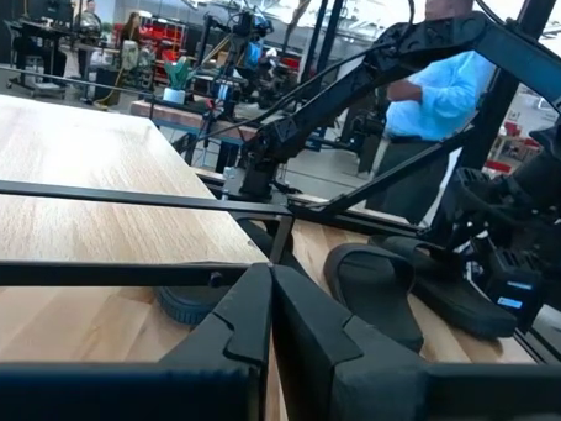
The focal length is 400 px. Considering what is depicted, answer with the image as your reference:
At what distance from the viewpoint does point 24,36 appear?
153.34 inches

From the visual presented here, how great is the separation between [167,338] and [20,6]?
4.847 m

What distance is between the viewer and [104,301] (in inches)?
14.65

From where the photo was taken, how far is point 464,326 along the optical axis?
526 mm

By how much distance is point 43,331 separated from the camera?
0.313 metres

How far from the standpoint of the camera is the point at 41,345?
11.73 inches

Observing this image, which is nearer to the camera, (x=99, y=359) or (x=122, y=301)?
(x=99, y=359)

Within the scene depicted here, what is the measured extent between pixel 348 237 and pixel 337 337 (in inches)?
26.96

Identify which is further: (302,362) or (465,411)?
(302,362)

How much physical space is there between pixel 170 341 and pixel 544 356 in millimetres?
459

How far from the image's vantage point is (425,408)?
38 mm

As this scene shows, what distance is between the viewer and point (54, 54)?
4088 millimetres

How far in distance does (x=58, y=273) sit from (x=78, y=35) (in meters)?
4.760

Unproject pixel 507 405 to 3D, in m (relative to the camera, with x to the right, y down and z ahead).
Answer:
(0.020, 0.018, 0.038)

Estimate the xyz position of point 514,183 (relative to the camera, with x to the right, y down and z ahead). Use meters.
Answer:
(0.297, -0.035, 0.539)

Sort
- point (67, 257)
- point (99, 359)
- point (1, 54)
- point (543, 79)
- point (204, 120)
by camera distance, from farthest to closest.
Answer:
point (1, 54) > point (204, 120) > point (543, 79) > point (99, 359) > point (67, 257)

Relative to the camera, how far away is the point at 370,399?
0.158 feet

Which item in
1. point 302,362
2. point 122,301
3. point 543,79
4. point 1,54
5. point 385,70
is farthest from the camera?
point 1,54

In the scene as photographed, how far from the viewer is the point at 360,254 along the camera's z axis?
1.897ft

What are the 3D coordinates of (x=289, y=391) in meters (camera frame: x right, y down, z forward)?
(0.002, 0.039, 0.085)

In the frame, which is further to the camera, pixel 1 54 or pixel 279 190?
pixel 1 54

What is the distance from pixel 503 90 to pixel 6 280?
2.462 ft
